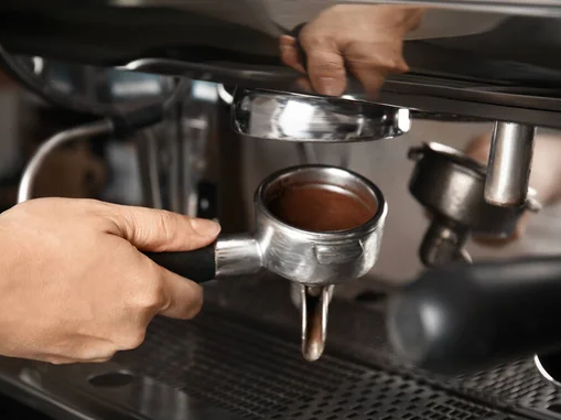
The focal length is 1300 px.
How long would a straight line from the black portafilter handle located at (189, 262) to the ground coffee in portafilter located at (320, 208) be (centimetres)?
Answer: 8
Figure out the length of the ground coffee in portafilter located at (320, 208). Use centimetres.
Answer: 6
